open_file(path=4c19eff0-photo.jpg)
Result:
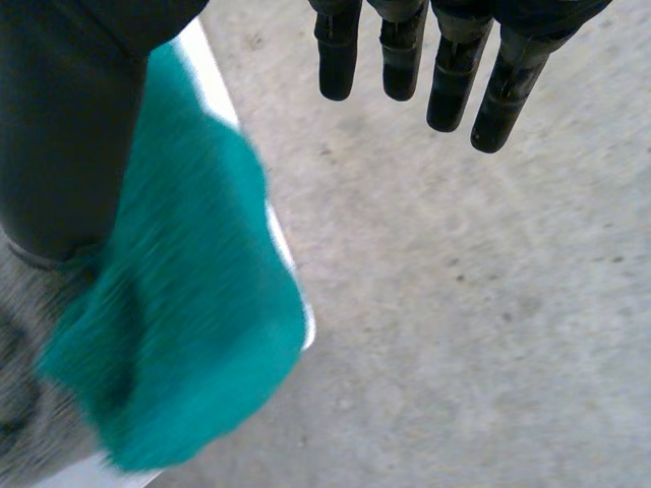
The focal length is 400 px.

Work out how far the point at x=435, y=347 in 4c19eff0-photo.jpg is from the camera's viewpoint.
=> 53.4 cm
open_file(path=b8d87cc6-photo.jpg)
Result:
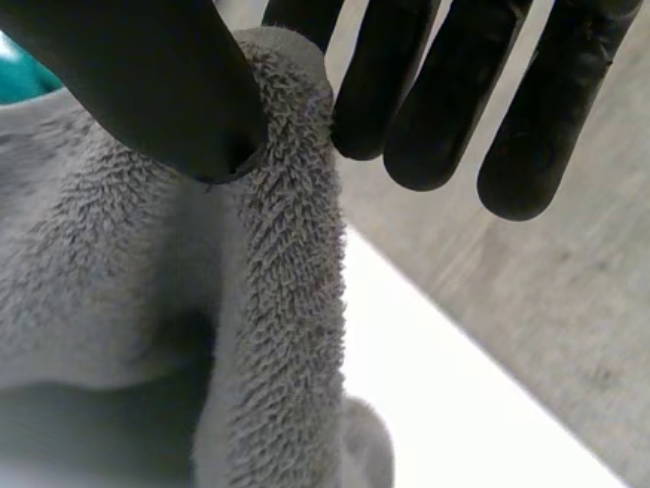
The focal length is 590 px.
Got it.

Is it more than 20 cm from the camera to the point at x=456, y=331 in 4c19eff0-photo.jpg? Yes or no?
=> yes
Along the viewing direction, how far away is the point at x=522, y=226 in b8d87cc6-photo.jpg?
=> 68.2 cm
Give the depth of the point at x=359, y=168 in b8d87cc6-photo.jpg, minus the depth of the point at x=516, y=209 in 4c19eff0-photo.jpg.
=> 30.7 cm
